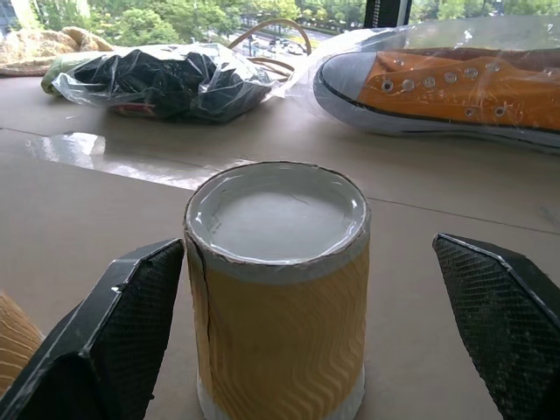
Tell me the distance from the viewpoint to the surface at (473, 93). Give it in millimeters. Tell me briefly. The depth of the surface at (473, 93) is 279 mm.
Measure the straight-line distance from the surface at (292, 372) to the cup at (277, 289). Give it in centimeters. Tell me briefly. Straight-line distance, the surface at (292, 372) to the cup at (277, 289): 2.3 cm.
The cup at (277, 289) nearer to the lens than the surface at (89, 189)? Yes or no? yes
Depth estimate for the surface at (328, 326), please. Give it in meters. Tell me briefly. The surface at (328, 326) is at a depth of 0.096 m.
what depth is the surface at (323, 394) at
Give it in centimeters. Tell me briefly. The camera is separated from the surface at (323, 394) by 10.1 cm.
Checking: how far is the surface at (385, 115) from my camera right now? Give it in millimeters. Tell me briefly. Seen from the camera, the surface at (385, 115) lies at a depth of 306 mm.
